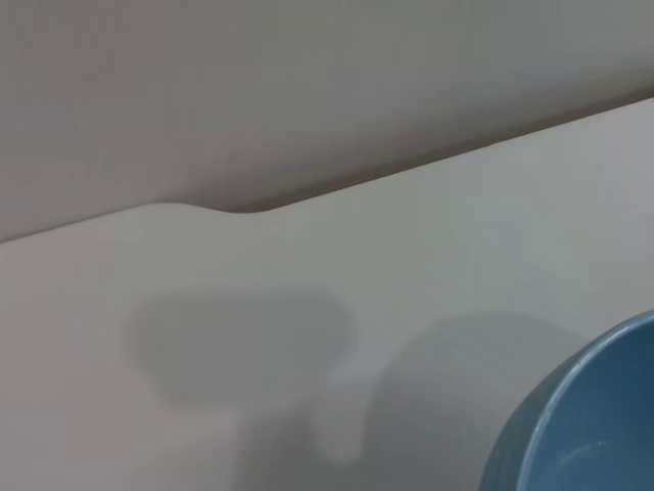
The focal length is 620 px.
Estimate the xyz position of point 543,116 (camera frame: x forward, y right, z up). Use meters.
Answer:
(0.418, 0.149, 0.088)

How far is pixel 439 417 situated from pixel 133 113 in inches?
7.53

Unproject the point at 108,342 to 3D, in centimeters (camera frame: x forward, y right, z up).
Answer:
(28.7, -9.7, -4.3)

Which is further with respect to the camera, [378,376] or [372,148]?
[372,148]

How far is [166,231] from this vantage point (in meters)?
0.322

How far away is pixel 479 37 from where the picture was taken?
322 mm

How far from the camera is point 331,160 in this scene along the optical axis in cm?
36.2

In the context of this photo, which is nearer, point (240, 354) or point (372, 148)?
point (240, 354)

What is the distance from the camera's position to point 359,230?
333mm

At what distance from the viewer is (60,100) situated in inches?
9.82

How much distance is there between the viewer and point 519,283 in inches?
12.78

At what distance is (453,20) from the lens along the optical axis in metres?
0.302

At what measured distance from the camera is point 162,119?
28.1 centimetres

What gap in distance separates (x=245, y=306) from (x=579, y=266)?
0.178 m

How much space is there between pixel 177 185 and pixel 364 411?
14.9cm

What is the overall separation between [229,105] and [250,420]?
0.471ft

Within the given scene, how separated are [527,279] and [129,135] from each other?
8.27 inches

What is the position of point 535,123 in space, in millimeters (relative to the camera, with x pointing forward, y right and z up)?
(422, 145, 84)

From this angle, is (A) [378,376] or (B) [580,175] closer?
(A) [378,376]

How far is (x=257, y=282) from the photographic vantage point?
0.310 m

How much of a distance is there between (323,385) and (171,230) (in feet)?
0.369
